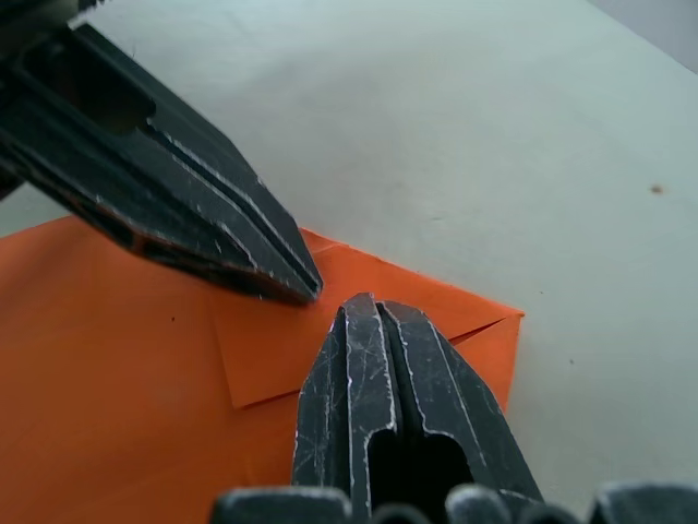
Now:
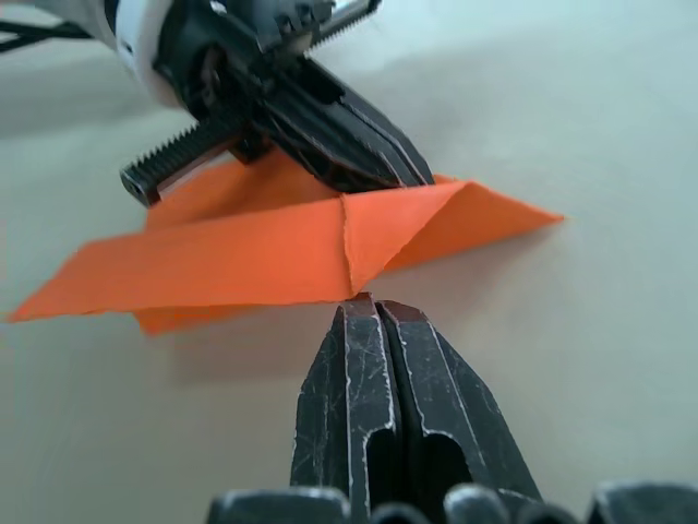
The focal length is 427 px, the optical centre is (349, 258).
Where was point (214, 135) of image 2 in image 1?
out of view
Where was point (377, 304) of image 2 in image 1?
on the gripper
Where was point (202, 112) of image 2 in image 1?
out of view
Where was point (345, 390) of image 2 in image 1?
on the gripper
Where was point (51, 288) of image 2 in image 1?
out of view
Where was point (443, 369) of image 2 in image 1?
on the gripper
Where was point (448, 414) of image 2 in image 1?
on the gripper
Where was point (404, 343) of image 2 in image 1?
on the gripper
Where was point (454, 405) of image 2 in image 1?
on the gripper
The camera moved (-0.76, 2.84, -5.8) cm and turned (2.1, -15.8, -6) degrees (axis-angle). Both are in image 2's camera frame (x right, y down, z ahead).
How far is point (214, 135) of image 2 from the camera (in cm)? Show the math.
Match in image 1: out of view, so can't triangulate
Estimated depth ≈ 14.5 cm
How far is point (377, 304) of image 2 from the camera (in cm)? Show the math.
Match in image 1: it moves with the camera, so can't triangulate
Estimated depth ≈ 10.0 cm
